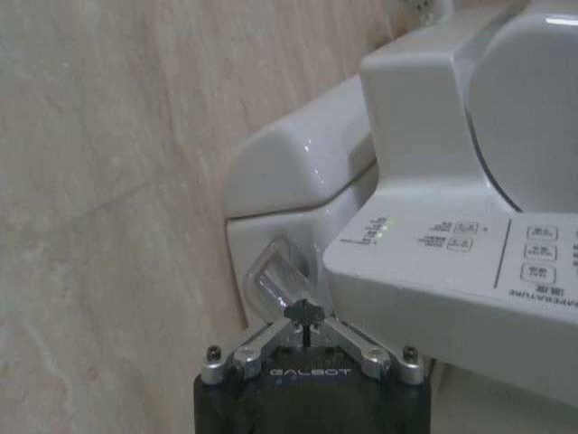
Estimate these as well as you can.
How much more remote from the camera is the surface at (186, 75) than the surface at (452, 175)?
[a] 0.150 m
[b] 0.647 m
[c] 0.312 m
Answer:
[a] 0.150 m
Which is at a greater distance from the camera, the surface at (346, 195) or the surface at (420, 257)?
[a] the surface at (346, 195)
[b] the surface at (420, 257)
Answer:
[a] the surface at (346, 195)
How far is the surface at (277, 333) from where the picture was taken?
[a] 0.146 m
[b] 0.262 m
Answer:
[a] 0.146 m
